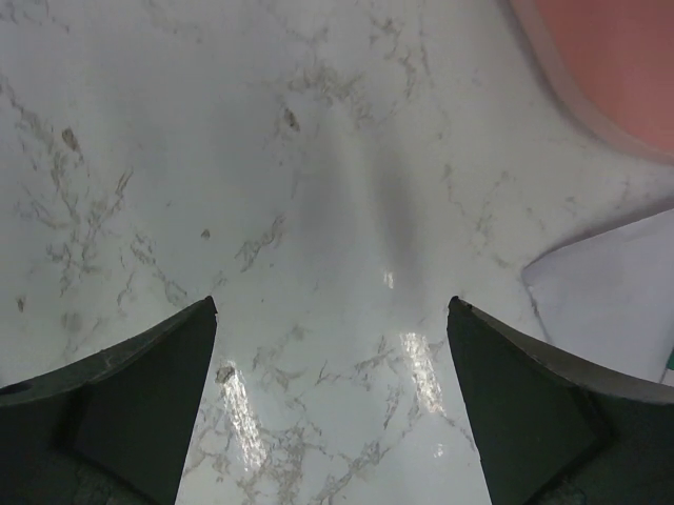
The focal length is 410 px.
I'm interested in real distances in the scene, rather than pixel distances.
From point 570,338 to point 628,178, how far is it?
94 mm

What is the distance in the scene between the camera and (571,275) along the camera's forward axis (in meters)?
0.221

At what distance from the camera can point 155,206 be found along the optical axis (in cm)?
23.5

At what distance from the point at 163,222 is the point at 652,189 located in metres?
0.274

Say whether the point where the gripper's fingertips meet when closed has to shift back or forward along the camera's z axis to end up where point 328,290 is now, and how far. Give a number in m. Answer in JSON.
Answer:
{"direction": "forward", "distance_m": 0.085}

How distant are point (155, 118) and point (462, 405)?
9.45 inches

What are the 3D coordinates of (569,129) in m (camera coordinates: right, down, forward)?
(0.129, -0.068, 0.224)

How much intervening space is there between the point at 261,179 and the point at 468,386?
0.157 m

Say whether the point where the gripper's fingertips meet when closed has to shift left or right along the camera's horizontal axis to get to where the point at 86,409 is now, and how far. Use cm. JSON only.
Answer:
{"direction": "left", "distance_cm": 4.2}

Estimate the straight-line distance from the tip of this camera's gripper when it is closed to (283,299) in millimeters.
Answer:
91

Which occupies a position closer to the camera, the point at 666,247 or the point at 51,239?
the point at 666,247

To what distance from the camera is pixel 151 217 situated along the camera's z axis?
0.235 meters

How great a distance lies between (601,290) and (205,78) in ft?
0.808

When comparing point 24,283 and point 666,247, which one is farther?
point 24,283

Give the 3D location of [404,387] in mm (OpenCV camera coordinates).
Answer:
(40, 77, 235)

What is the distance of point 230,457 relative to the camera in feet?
0.792

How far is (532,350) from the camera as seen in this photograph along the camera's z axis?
0.095 meters

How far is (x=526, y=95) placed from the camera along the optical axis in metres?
0.224

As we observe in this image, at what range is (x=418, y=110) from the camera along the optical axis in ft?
0.744

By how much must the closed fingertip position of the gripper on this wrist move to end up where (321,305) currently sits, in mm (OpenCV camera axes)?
(-6, 9, 86)

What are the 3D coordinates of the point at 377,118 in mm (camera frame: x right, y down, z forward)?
(24, -75, 228)

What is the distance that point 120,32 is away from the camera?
230 mm

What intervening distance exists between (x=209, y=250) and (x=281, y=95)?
97mm

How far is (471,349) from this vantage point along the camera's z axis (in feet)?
0.407
